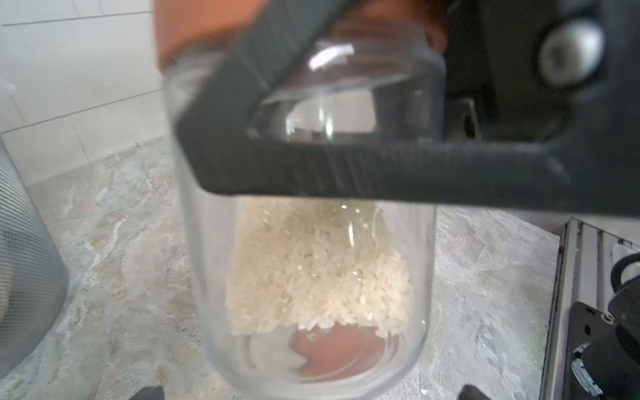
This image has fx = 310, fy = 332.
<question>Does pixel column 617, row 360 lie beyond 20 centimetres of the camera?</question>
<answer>Yep.</answer>
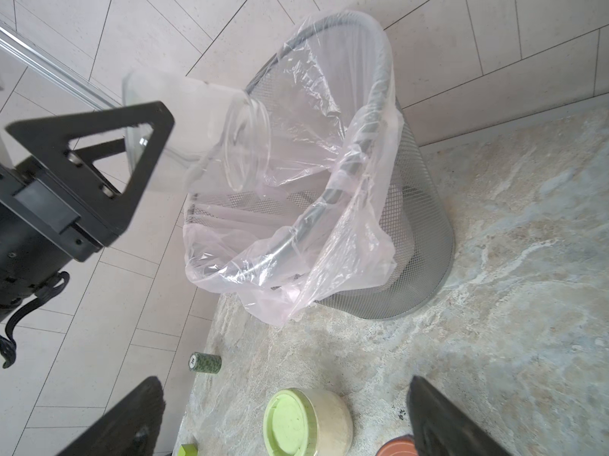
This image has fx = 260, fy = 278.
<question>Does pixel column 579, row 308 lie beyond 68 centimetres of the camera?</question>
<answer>Nope.</answer>
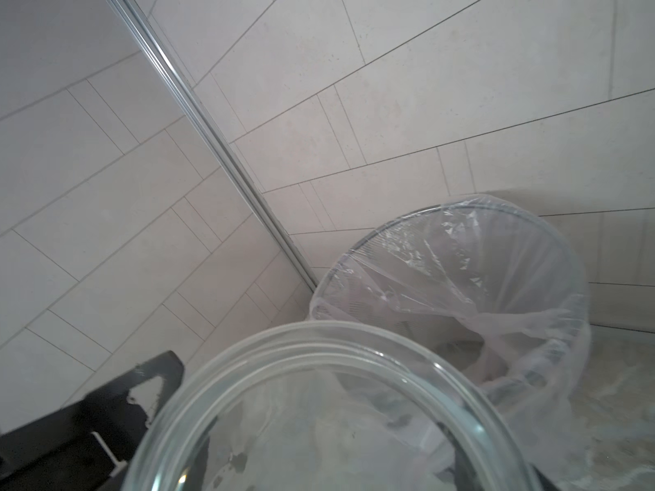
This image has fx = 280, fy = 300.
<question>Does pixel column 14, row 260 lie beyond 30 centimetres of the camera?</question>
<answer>Yep.</answer>
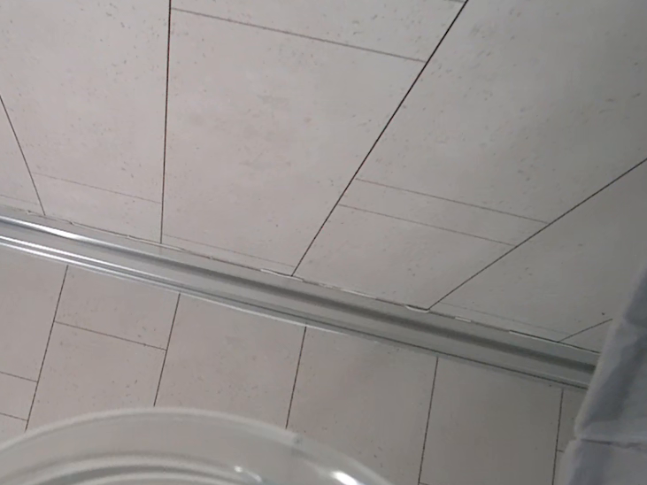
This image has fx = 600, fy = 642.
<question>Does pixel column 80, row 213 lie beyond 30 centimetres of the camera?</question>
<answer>Yep.</answer>
